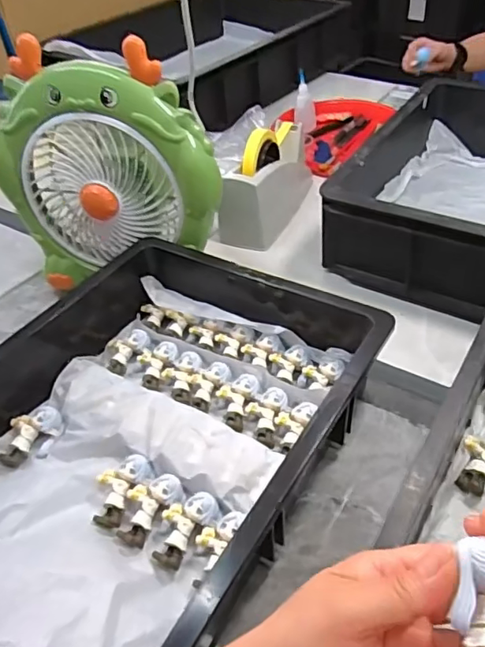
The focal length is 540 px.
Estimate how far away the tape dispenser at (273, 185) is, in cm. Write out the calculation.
Endpoints: (299, 127), (225, 244)
True span ≈ 20.2 cm
Span in pixels = √((299 - 225)² + (244 - 127)²) = 138 px
Depth = focal length × true span / span in pixels = 540 × 20.2 / 138 = 79.0 cm
